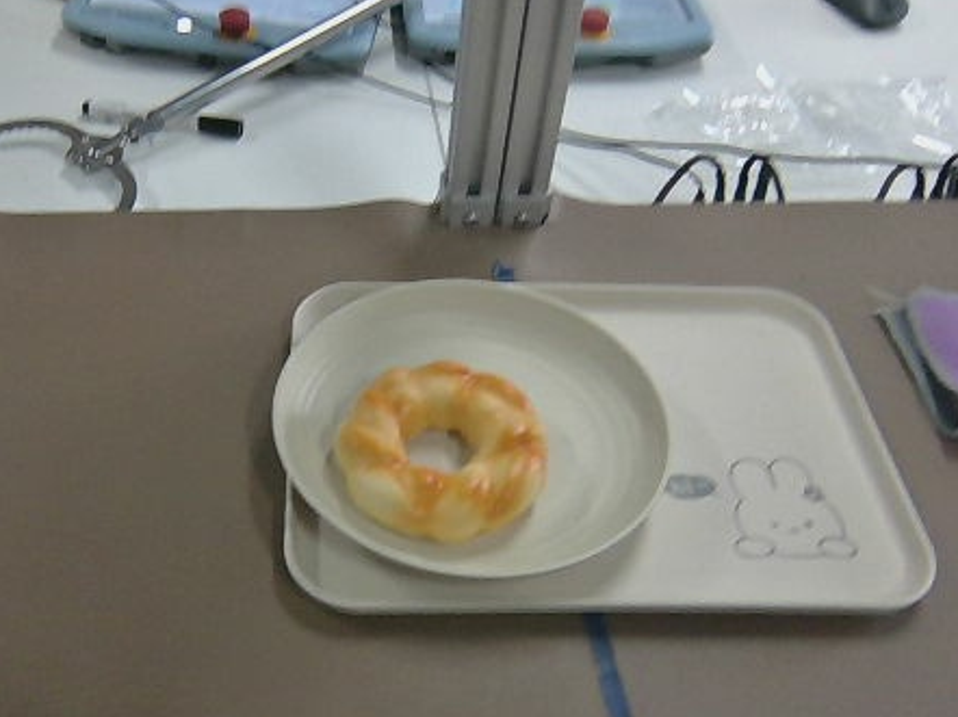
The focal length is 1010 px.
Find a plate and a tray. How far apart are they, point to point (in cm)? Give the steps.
Plate: at (594, 395), depth ~ 53.8 cm
Tray: at (781, 512), depth ~ 50.3 cm
Difference in the image plane ~ 10.5 cm
Depth difference = 53.8 - 50.3 = 3.5 cm
Straight-line distance = sqrt(difference in the image plane**2 + depth difference**2) = sqrt(10.5**2 + 3.5**2) = 11.1 cm
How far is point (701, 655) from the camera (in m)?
0.453
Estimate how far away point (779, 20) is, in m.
1.050
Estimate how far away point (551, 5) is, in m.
0.530
